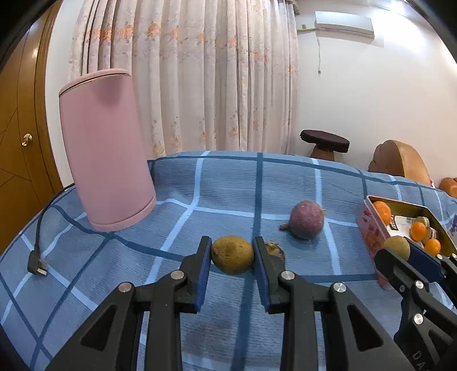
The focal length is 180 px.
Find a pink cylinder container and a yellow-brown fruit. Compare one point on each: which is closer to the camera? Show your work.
Pink cylinder container: pixel (107, 148), depth ≈ 18.0 cm
Yellow-brown fruit: pixel (232, 255), depth ≈ 10.2 cm
Comparison: 10.2 < 18.0
Closer to the camera: yellow-brown fruit
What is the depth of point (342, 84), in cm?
162.3
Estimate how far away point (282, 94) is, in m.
1.757
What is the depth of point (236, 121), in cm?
124.9
